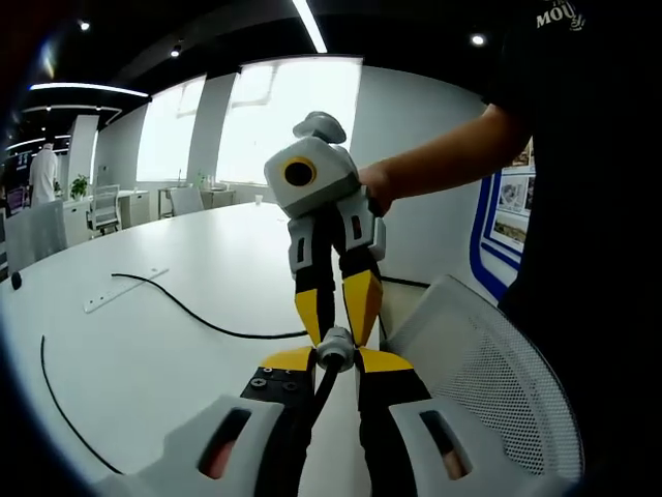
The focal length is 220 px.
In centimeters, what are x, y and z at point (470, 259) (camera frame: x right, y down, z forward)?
(142.5, 8.8, 198.6)

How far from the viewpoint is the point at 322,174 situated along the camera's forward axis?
0.17 meters

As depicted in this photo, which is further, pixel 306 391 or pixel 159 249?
pixel 159 249

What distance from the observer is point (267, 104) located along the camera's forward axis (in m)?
2.20

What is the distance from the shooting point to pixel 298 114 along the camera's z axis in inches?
86.28

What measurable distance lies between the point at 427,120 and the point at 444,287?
2.30 m

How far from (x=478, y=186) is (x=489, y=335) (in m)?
2.40

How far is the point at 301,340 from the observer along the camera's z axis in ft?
1.20

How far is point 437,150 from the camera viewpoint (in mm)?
259

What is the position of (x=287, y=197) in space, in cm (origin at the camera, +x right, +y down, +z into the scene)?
(-4.3, -4.8, 18.9)

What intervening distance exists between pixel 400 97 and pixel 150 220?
4.21 metres

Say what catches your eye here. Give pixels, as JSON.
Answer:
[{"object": "black cable", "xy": [320, 391]}]

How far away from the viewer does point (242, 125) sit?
232.9cm

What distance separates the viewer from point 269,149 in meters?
2.37

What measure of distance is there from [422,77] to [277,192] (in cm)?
269.9

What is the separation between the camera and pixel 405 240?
7.584 feet

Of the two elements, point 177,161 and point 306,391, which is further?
point 177,161

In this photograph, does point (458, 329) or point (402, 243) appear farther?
point (402, 243)
